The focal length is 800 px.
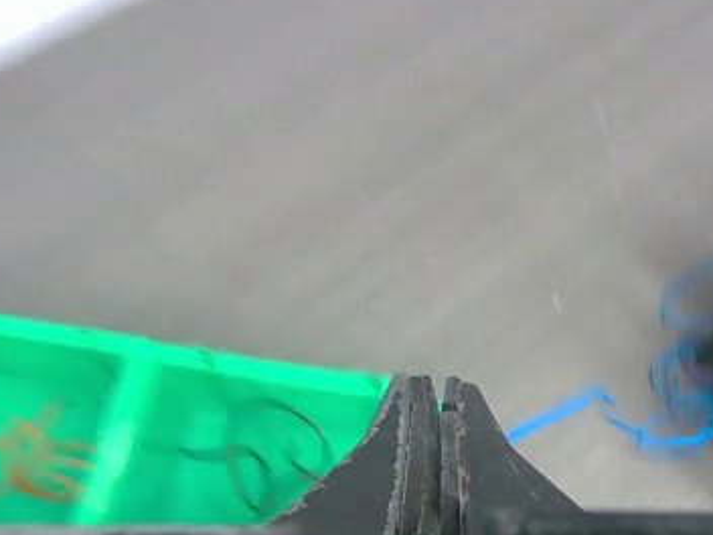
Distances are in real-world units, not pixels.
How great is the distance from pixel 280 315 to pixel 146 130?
0.586 feet

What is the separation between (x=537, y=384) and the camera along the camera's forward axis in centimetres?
48.9

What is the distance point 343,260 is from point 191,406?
137 mm

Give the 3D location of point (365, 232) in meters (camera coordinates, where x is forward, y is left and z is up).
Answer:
(0.545, -0.007, 0.024)

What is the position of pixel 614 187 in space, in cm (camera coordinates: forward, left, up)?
(55.2, -18.4, 5.7)

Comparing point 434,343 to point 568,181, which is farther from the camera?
point 568,181

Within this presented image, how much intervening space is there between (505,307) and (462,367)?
0.168 feet

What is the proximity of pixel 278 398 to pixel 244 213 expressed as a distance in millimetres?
165

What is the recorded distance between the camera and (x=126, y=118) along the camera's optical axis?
0.600 metres

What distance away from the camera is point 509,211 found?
54.7 centimetres

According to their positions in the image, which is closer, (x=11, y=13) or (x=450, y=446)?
(x=450, y=446)

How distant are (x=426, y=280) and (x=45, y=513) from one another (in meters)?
0.264

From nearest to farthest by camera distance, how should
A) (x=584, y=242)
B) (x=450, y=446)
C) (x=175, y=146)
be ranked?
(x=450, y=446), (x=584, y=242), (x=175, y=146)

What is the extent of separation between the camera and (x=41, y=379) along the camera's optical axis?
49.9 centimetres

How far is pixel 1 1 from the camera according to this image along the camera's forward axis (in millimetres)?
645

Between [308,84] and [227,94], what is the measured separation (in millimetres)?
60

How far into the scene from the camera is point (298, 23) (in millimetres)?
636

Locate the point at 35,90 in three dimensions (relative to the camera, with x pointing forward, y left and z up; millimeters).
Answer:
(617, 232, 129)

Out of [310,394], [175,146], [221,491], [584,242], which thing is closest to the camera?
[310,394]

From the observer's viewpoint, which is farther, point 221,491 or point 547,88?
point 547,88

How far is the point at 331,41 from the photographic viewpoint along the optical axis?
626 mm

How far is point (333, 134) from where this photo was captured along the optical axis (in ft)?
1.918

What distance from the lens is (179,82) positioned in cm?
61.4
